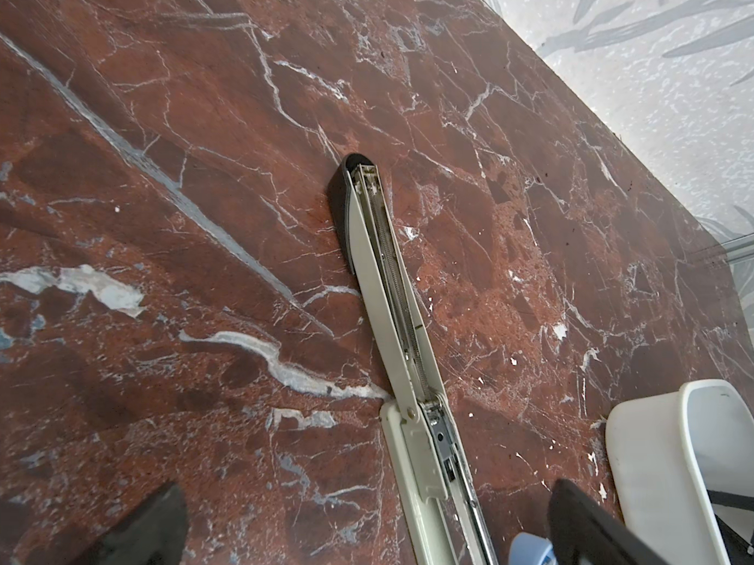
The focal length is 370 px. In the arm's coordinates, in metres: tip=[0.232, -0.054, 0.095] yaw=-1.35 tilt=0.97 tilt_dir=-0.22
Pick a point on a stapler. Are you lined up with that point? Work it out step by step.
Stapler: at (415, 398)
Where the gripper would land, going straight down: (256, 481)
Error right in the picture ≈ 0.070 m
Error up in the picture ≈ 0.035 m
Picture right, in the arm's axes = (cos(yaw), sin(yaw)) = (cos(-1.35), sin(-1.35)) = (0.219, -0.976)
Picture up, in the arm's axes = (-sin(yaw), cos(yaw)) = (0.976, 0.219)
Move = error right * picture right + error up * picture up = 0.070 * (0.219, -0.976) + 0.035 * (0.976, 0.219) = (0.049, -0.061) m
Goal = tip + move = (0.232, -0.054) + (0.049, -0.061) = (0.281, -0.115) m
Length of the move = sqrt(0.049^2 + (-0.061)^2) = 0.078 m
Lined up (within 0.02 m)? 0.078 >= 0.02, so no
